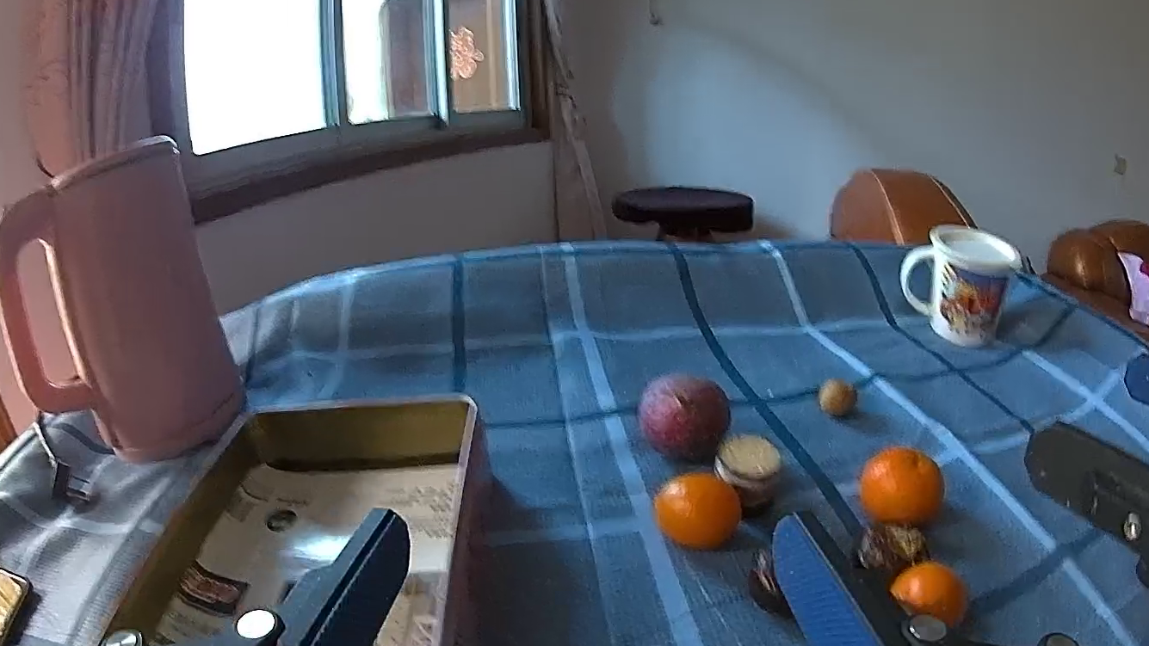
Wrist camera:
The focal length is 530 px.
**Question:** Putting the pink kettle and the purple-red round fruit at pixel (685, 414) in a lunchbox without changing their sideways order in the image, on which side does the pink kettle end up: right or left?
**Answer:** Left.

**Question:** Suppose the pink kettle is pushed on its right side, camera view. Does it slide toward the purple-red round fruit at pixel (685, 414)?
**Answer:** No.

